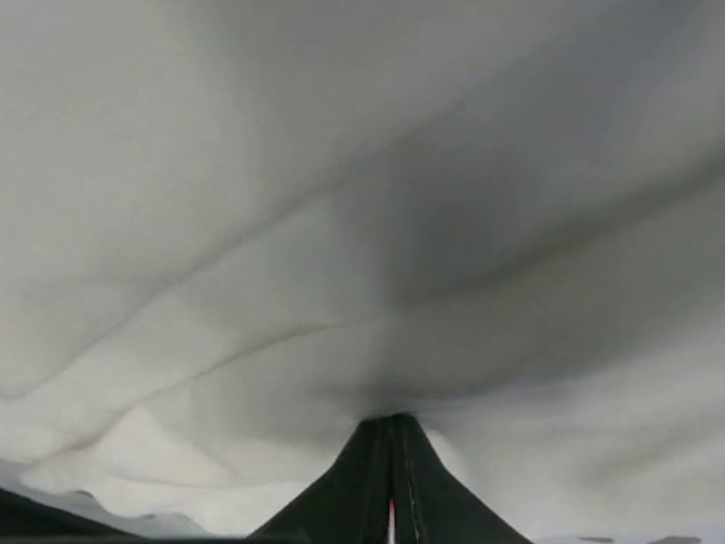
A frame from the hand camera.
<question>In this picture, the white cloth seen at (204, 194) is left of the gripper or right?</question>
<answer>That's left.</answer>
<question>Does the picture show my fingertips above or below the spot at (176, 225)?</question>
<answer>The fingertips appear below the spot at (176, 225) in the picture.</answer>
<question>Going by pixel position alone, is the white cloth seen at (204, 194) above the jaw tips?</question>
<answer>Yes.</answer>
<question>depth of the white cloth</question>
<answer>104 millimeters, roughly.</answer>
